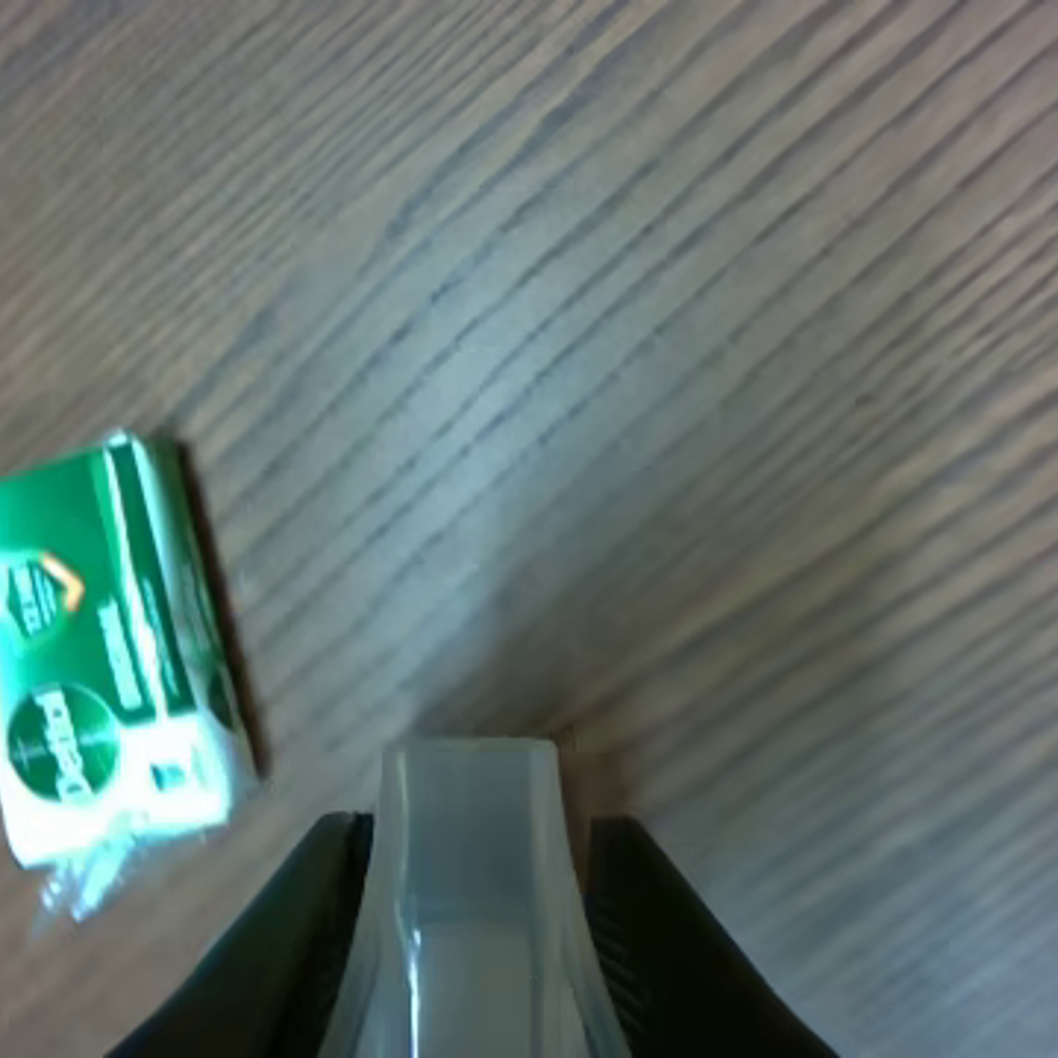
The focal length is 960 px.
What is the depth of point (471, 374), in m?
0.223
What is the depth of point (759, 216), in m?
0.213
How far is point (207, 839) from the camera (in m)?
0.237
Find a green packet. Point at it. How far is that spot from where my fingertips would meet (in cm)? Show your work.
Where the fingertips would meet: at (468, 874), depth: about 9.5 cm
Green packet: at (116, 745), depth: about 21.0 cm
Forward = object depth - fingertip depth = 21.0 - 9.5 = 11.5 cm
Right of the fingertips: about -7.8 cm
Down from the fingertips: about 1.4 cm
Distance = sqrt(forward^2 + right^2 + down^2) = sqrt(11.5^2 + (-7.8)^2 + 1.4^2) = 14.0 cm
